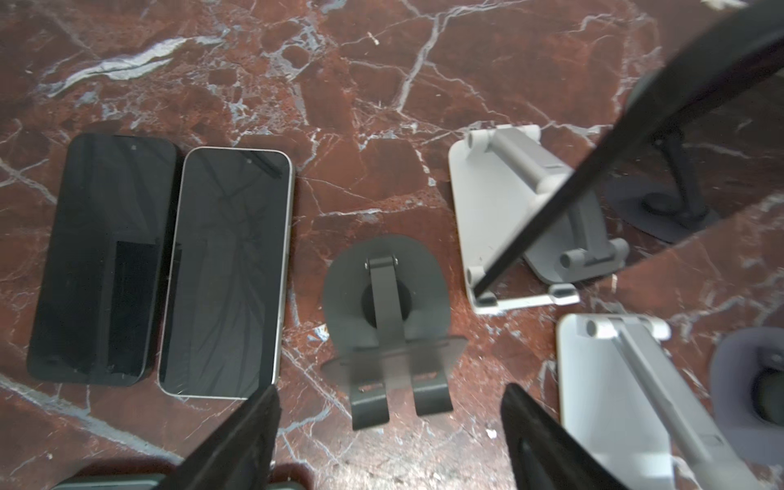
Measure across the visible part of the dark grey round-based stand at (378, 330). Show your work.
Real size ≈ 7.7 cm
Edge pixels: (332, 340), (450, 316)
Apparent size = √((450 − 332)² + (340 − 316)²) = 120 px
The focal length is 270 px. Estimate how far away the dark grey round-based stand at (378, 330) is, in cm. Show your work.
Depth = focal length × real size / apparent size = 270 × 7.7 / 120 = 17.3 cm
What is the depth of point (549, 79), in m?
0.207
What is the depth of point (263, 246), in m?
0.175
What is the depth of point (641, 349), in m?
0.151
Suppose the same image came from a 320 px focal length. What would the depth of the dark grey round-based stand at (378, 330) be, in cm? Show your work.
Depth = focal length × real size / apparent size = 320 × 7.7 / 120 = 20.5 cm
